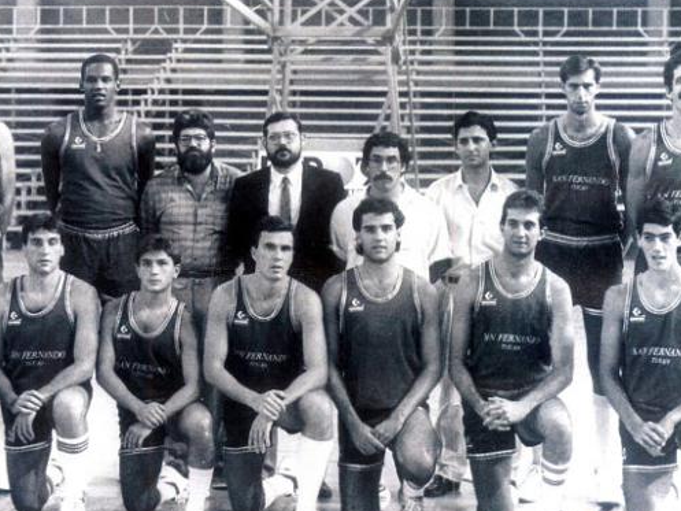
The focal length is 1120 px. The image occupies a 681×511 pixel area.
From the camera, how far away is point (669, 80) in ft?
14.3

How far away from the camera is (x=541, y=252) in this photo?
4.79 meters

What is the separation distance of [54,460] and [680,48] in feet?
10.4

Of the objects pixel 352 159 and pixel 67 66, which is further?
pixel 67 66

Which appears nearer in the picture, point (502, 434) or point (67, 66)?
point (502, 434)

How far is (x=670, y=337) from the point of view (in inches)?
160

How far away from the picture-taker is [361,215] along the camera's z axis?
4.17 m

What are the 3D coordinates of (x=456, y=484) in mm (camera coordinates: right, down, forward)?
(494, 972, 4800)

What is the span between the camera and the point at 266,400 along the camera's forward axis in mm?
4103

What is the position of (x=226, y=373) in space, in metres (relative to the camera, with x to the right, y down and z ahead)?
(-0.43, 0.44, 4.22)

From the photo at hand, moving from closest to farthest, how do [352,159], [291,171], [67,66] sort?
[291,171] → [352,159] → [67,66]

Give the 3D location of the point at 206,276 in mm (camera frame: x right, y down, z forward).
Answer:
(-566, 87, 4728)

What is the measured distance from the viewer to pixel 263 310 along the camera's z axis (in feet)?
14.0

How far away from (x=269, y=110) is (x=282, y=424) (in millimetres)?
5903

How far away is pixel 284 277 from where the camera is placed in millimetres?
4273

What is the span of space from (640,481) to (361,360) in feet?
3.57

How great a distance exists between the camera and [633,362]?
411cm

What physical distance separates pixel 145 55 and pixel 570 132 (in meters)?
10.6

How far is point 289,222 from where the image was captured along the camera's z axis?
14.9 ft

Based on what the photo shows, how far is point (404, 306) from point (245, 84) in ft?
35.1

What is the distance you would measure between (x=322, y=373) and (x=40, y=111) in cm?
1162

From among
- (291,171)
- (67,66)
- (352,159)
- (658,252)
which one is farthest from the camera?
(67,66)

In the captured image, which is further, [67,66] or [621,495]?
[67,66]
